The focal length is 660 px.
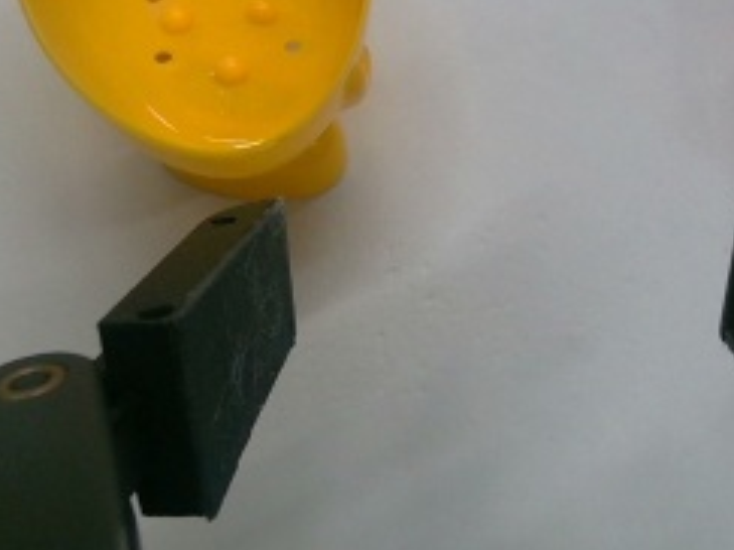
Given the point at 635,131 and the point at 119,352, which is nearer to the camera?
the point at 119,352

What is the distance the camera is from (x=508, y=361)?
16.2 centimetres

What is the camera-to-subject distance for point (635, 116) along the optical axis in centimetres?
19.9

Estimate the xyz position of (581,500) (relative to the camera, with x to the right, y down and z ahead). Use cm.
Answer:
(5.0, 5.3, 14.8)

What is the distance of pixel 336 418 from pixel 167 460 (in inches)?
3.02

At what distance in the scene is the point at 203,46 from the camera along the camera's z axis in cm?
15.5

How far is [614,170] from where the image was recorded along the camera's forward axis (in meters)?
0.189

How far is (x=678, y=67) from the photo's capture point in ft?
0.686

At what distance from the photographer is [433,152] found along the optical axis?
0.188 meters

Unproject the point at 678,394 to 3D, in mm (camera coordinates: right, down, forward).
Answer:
(80, 31, 160)

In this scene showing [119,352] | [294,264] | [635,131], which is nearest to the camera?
[119,352]

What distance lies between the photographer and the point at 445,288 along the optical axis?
17.0 cm

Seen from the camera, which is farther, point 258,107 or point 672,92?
point 672,92

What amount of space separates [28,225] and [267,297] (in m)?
0.099

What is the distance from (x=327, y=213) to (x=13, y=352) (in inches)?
3.06

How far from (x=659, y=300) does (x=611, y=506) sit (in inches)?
2.26

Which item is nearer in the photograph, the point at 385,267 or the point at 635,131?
the point at 385,267

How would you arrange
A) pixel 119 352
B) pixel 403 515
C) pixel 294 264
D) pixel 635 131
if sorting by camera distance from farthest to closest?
pixel 635 131 → pixel 294 264 → pixel 403 515 → pixel 119 352

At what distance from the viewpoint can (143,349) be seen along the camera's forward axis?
76 millimetres

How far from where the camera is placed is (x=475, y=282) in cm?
17.1

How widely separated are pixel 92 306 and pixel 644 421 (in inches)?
5.35

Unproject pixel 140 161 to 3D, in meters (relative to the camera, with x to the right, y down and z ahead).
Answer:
(-0.058, -0.030, 0.182)

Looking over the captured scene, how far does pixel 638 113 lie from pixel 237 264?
0.159 meters
